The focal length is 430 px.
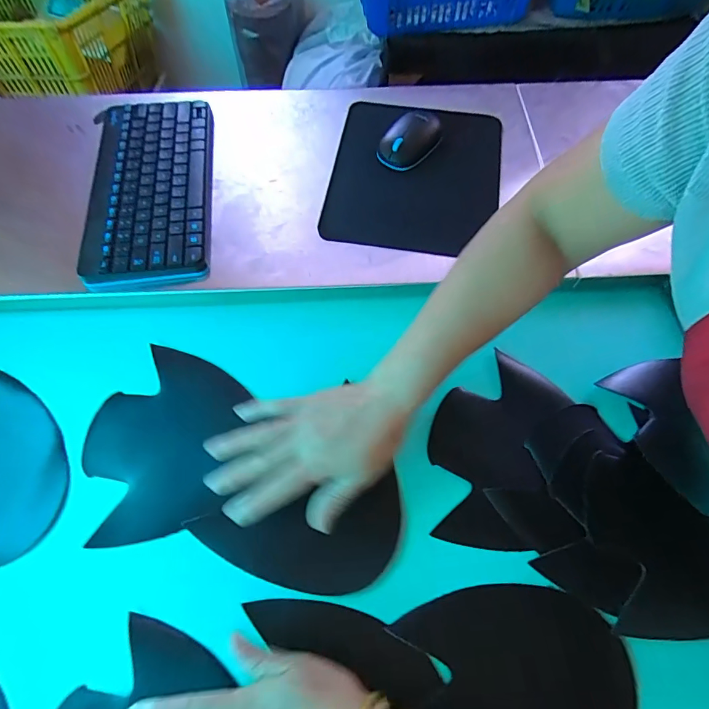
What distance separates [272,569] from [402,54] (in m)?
1.05

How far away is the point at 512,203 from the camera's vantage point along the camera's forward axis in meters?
0.37

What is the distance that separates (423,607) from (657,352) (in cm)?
36.4

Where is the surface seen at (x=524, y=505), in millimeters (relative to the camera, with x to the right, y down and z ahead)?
(157, 140, 399)

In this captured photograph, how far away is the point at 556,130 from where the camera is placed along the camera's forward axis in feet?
2.01

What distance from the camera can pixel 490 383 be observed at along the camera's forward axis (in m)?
0.45

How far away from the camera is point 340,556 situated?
0.38 meters

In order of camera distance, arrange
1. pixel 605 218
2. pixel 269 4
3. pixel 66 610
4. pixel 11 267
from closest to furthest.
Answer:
pixel 605 218 → pixel 66 610 → pixel 11 267 → pixel 269 4

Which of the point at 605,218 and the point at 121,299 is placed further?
the point at 121,299

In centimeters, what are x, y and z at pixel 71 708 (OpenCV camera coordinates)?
(-22.4, 27.9, 34.1)

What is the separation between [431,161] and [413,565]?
477mm

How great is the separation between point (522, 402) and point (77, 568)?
1.467 ft

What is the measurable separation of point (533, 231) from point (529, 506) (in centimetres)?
24.5

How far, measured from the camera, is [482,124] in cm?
59.3

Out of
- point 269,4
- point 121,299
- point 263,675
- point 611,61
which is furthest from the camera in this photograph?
point 269,4

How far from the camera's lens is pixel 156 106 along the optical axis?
590 millimetres

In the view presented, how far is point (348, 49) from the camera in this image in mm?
1223

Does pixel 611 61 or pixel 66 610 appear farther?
pixel 611 61

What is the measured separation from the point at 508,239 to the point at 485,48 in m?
0.83

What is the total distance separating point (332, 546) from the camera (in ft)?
1.27

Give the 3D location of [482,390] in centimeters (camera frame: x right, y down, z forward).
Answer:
(13.4, 3.8, 45.1)

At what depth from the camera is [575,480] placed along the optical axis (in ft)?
1.33

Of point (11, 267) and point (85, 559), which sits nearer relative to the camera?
point (85, 559)
